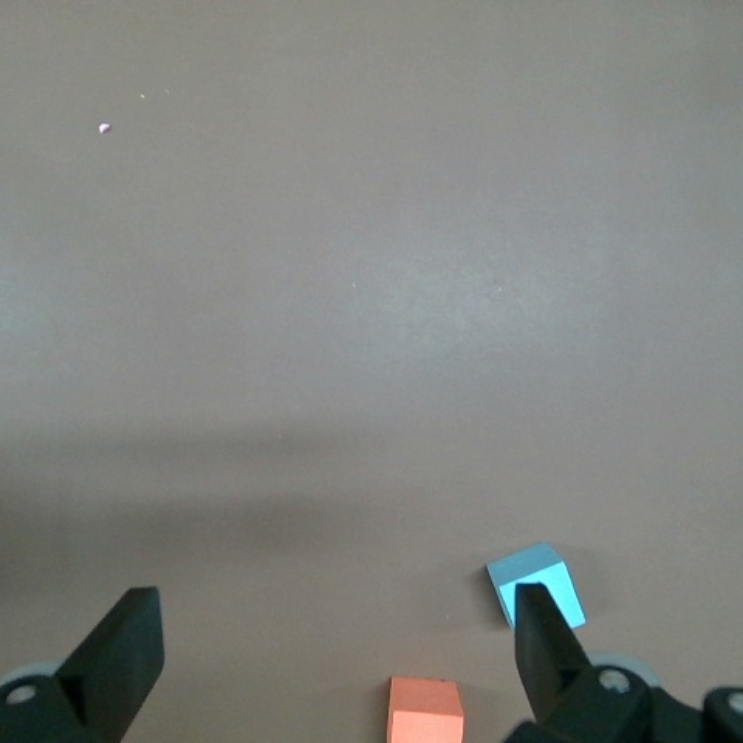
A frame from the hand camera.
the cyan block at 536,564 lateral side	right
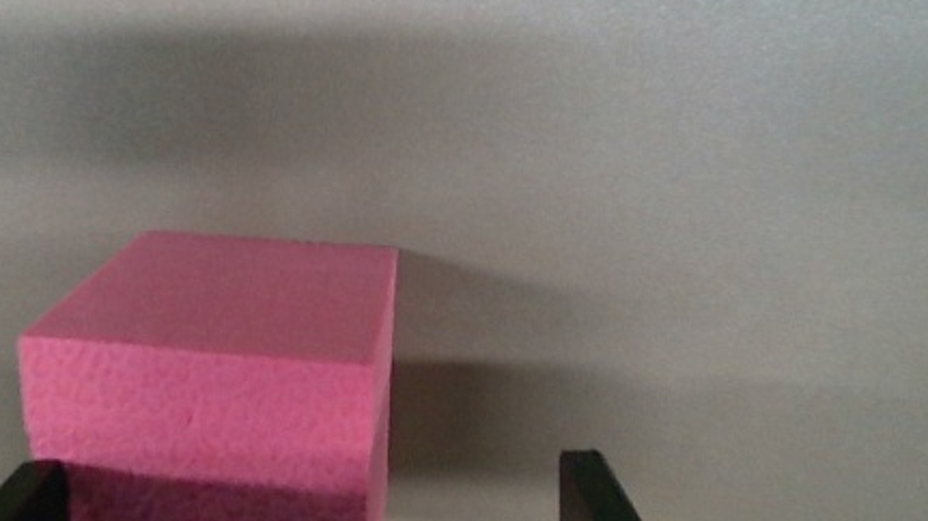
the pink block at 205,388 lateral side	left
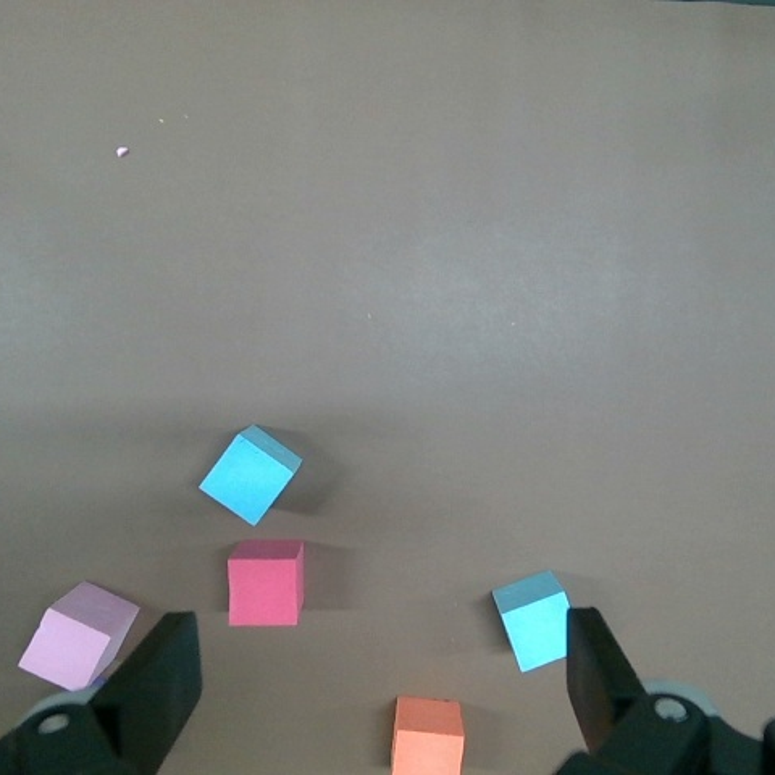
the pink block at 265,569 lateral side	left
